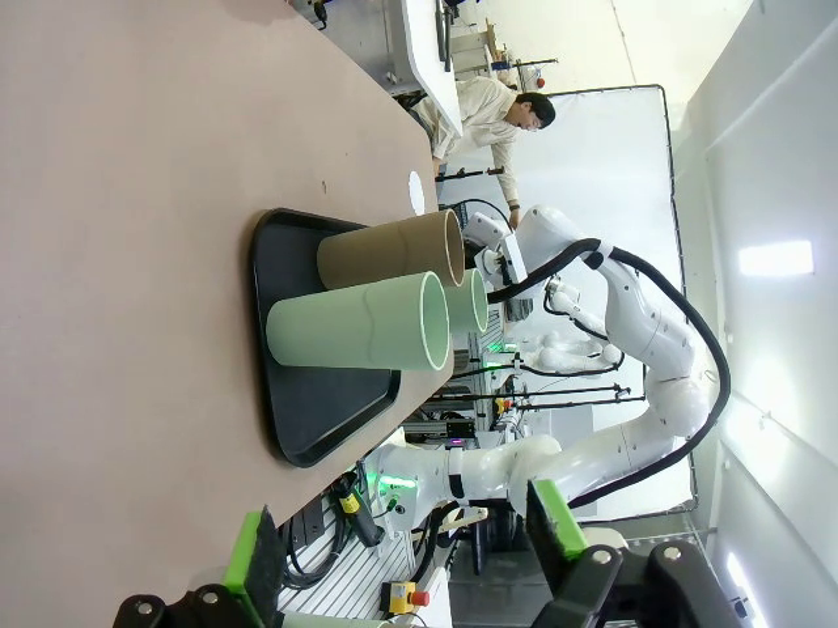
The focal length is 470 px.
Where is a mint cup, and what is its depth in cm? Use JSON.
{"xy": [388, 323], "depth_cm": 38.5}
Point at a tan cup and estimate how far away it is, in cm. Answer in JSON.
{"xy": [423, 242], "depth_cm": 48.4}
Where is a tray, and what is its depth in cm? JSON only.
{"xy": [316, 406], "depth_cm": 50.8}
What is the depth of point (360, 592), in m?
0.858
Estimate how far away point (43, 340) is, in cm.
21.7
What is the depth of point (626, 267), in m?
0.761
